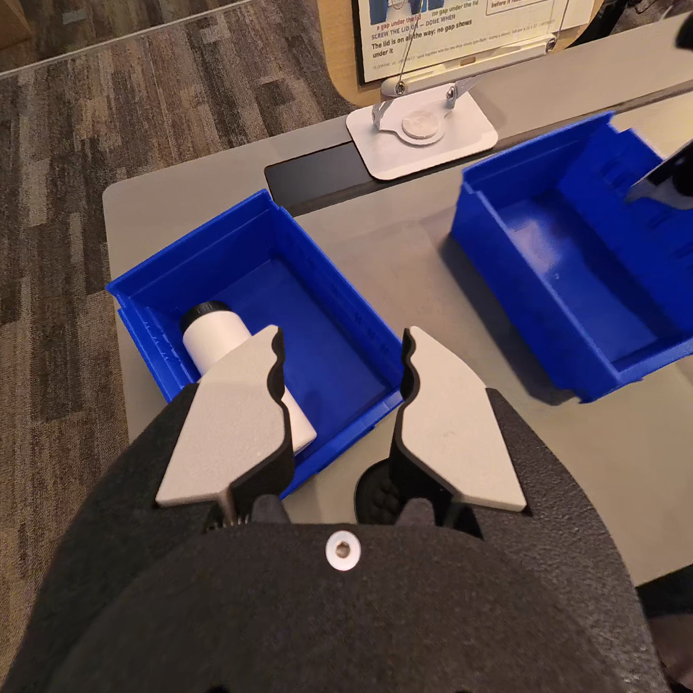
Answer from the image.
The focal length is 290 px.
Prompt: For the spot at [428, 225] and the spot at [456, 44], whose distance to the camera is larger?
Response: the spot at [428, 225]

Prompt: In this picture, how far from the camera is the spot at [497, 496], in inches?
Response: 2.4 inches

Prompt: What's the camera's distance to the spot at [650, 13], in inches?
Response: 63.3 inches

